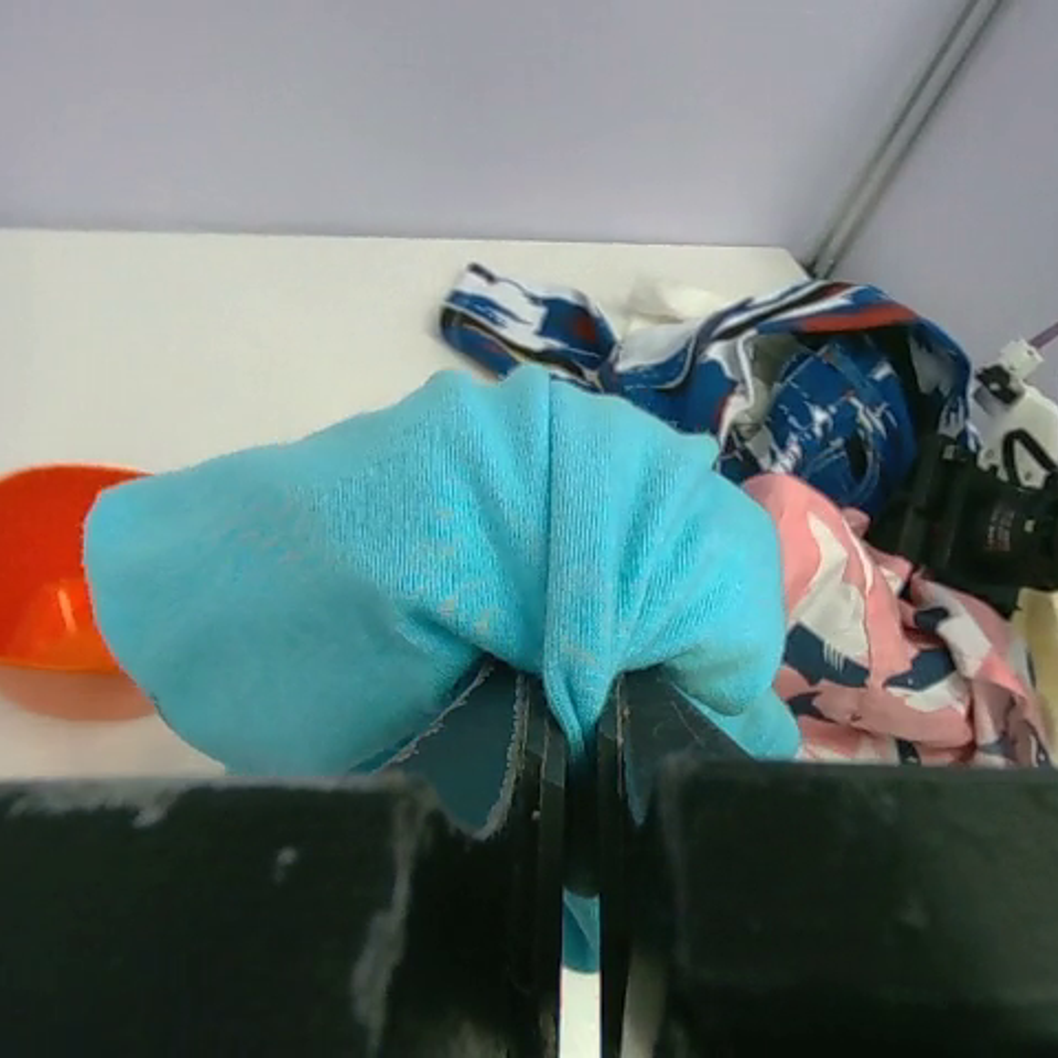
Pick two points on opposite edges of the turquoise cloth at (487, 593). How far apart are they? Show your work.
Actual span: about 10.4 cm
Endpoints: (129, 674), (775, 529)
Apparent span = sqrt((775 - 129)^2 + (674 - 529)^2) = 662 px
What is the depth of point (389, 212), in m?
0.71
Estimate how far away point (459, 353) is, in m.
0.66
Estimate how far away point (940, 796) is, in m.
0.03
